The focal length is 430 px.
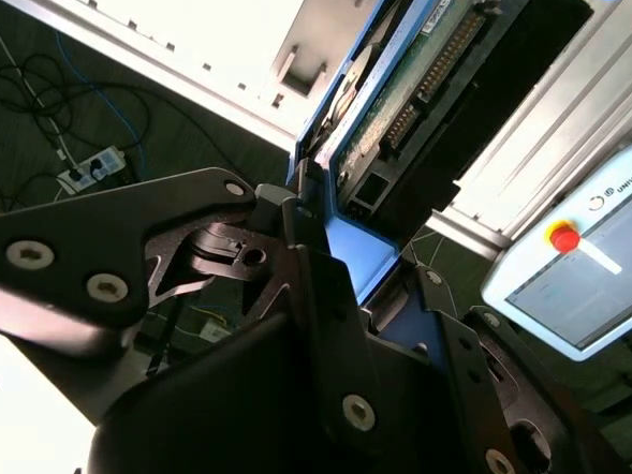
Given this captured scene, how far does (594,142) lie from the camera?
48.2 centimetres

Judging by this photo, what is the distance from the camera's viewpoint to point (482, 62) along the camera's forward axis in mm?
112

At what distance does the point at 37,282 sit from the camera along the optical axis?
6.3 centimetres

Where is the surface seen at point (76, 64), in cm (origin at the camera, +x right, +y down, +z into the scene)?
(-70.0, -50.4, 121.7)

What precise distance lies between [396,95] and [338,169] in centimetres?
3.5

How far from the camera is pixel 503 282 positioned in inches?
21.27

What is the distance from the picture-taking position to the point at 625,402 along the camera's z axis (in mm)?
1986

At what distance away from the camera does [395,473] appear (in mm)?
68

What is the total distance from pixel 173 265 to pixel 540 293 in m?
0.555

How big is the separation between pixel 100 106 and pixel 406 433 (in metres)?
1.446

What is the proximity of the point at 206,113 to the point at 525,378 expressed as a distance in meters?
1.321

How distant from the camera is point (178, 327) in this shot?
5.640 feet

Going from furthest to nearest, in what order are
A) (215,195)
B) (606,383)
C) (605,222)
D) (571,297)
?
(606,383) > (571,297) > (605,222) > (215,195)

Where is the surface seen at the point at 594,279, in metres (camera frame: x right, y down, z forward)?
(0.355, 0.054, 0.539)

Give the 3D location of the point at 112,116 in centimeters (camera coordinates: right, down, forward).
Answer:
(-63.0, -37.3, 129.4)

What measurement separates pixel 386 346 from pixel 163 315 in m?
1.764

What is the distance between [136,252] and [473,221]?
513 millimetres

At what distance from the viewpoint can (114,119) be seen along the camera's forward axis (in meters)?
1.299

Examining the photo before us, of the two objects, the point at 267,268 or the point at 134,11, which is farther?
the point at 134,11

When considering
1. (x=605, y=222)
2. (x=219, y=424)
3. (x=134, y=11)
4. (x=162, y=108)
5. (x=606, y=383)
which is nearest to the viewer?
(x=219, y=424)

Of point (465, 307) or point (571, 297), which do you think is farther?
point (465, 307)

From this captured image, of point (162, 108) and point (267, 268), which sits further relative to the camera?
point (162, 108)

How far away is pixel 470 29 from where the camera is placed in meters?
0.112
